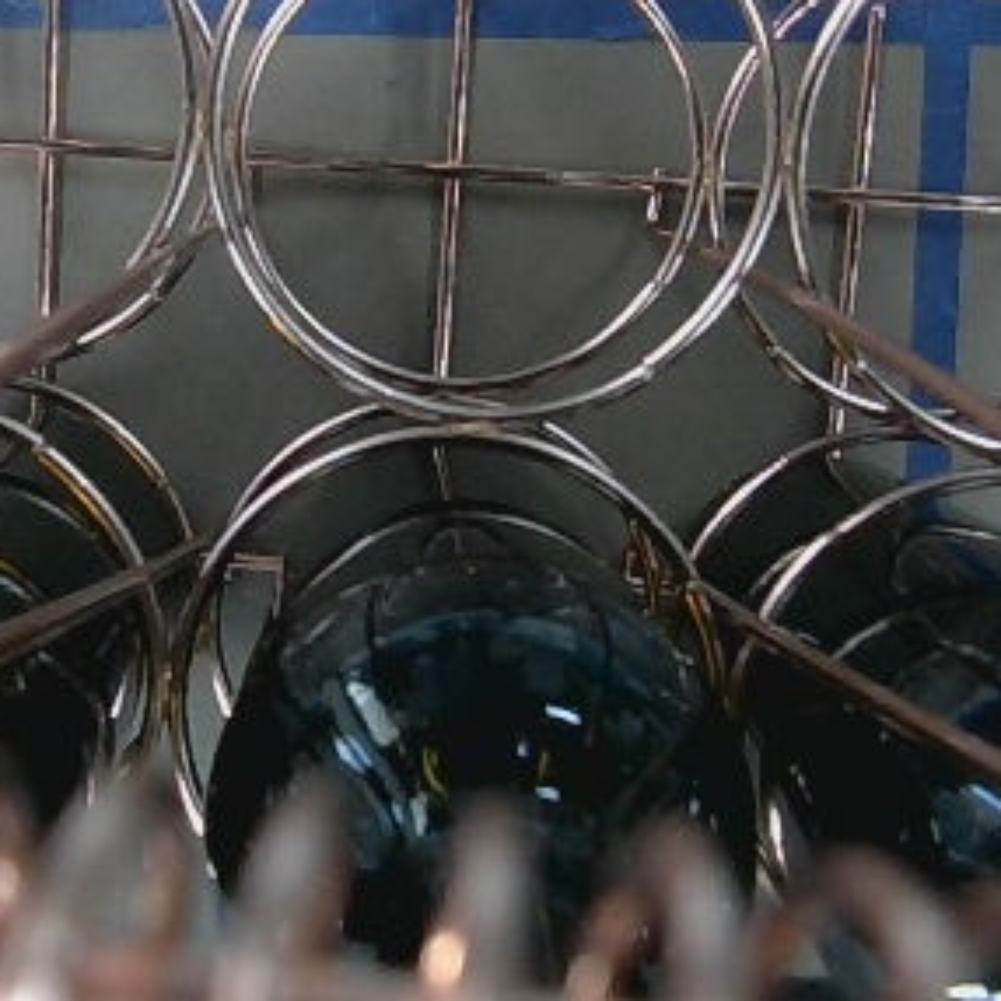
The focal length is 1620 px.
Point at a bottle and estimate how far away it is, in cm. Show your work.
Location: (463, 663)
Endpoints: (258, 649), (752, 874)
Apparent span = √((752 - 258)² + (874 - 649)²) = 543 px
True span ≈ 6.9 cm
Depth = focal length × true span / apparent span = 1620 × 6.9 / 543 = 20.6 cm
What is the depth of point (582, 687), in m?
0.189
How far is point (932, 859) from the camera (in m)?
0.205
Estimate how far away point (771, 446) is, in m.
0.357
